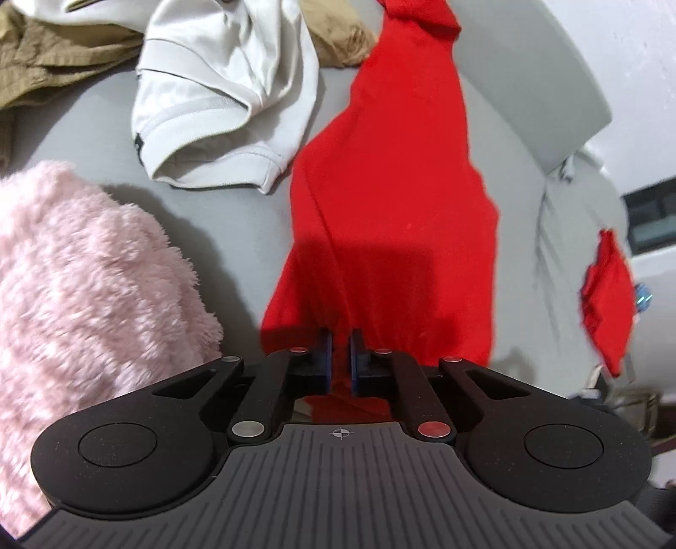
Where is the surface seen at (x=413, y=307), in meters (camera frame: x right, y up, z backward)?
(0.050, -0.033, -0.223)

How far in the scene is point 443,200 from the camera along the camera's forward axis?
0.261 meters

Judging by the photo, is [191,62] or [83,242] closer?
[83,242]

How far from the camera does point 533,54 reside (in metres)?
0.407

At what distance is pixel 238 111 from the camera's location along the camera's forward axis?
14.9cm

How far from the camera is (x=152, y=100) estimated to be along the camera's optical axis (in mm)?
117

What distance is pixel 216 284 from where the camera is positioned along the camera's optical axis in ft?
0.517

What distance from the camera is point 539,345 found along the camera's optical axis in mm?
392

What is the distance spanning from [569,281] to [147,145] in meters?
0.588

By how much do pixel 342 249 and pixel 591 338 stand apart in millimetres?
472

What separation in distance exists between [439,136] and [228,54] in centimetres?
22.8

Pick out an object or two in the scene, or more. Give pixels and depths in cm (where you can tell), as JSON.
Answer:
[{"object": "pink fleece", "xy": [85, 275]}, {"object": "red pants", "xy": [397, 203], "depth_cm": 22.9}, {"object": "white shirt", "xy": [228, 97], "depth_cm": 14.5}, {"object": "grey sofa", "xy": [528, 97], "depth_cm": 47.1}]

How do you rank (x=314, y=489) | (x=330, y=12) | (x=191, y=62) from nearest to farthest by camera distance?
(x=314, y=489) < (x=191, y=62) < (x=330, y=12)

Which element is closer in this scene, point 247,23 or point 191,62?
point 191,62

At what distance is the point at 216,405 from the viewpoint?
0.231ft

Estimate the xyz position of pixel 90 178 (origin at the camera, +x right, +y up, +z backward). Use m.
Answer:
(-0.142, 0.047, -0.125)

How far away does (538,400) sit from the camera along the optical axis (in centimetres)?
6.3

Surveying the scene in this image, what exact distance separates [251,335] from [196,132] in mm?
111
